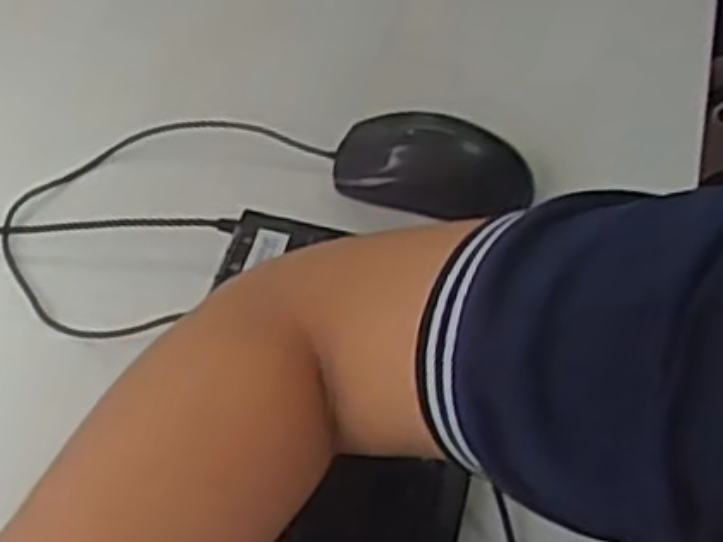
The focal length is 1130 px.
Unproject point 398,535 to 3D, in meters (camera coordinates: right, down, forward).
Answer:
(0.014, 0.104, 0.441)

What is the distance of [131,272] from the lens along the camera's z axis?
0.56m

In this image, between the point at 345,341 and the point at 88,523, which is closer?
the point at 88,523

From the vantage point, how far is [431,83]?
1.04 meters

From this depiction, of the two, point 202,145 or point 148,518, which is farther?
point 202,145

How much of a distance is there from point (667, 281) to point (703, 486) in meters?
0.06

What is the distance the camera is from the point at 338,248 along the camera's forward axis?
1.383ft

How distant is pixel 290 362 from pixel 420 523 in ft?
0.34

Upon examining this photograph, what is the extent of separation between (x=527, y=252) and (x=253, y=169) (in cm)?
28.8

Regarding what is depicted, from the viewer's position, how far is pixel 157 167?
611 millimetres

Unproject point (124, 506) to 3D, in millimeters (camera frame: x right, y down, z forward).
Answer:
(-74, 74, 352)

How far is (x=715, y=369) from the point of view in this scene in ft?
0.97

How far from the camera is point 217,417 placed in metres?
0.37

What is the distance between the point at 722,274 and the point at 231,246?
0.29 metres

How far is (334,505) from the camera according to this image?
44.9cm

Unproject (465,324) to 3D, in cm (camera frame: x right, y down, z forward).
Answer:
(3.2, 1.6, 34.7)

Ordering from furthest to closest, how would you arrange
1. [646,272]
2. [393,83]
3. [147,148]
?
1. [393,83]
2. [147,148]
3. [646,272]

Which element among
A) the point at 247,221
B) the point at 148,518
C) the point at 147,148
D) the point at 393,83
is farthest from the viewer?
the point at 393,83

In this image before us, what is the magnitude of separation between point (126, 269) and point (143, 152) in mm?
79

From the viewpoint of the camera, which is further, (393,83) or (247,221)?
(393,83)

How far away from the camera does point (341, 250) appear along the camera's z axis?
42.0cm

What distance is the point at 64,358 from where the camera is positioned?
1.710 feet

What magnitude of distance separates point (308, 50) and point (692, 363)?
2.561 feet
